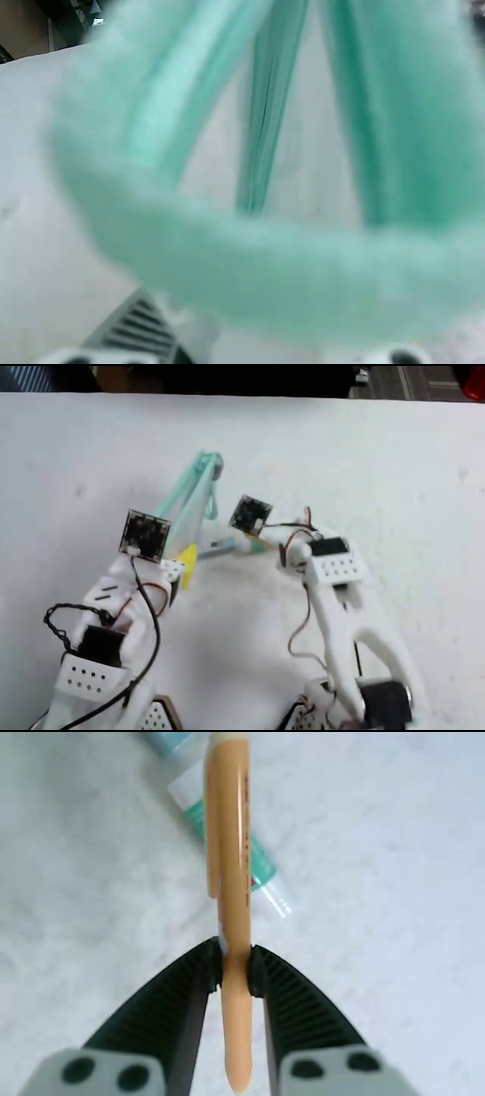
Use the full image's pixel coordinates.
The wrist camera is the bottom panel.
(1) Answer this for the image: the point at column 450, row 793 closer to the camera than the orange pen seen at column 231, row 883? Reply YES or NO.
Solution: NO
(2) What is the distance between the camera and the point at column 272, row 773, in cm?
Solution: 18.7cm or so.
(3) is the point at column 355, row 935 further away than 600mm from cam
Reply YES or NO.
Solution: NO
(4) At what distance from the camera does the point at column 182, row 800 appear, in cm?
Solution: Depth: 17.1cm.
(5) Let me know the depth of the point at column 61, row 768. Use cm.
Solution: I'd say 15.5cm.
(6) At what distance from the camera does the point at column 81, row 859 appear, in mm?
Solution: Depth: 165mm.
